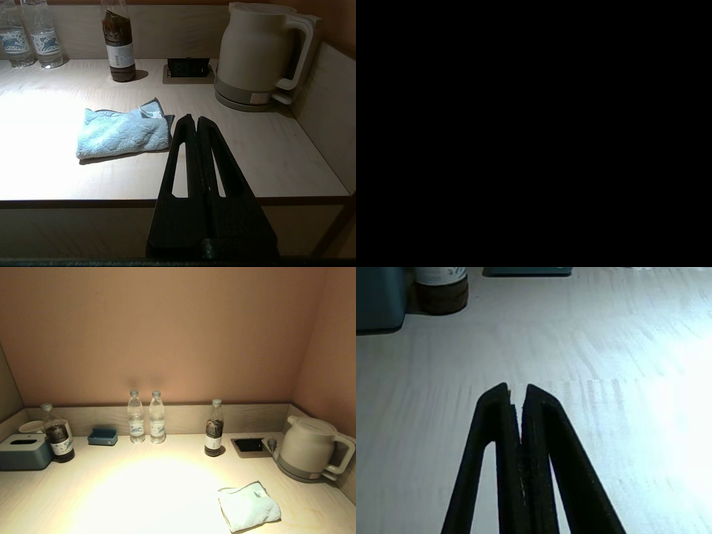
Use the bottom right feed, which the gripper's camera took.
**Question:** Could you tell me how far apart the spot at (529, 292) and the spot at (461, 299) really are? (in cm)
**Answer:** 9.5 cm

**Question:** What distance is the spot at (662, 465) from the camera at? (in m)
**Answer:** 0.381 m

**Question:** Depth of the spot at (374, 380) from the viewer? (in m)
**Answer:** 0.470 m

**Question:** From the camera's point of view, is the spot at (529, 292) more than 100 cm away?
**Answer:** no

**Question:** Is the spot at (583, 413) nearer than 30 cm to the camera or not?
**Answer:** no

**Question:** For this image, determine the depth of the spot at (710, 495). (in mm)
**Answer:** 358 mm

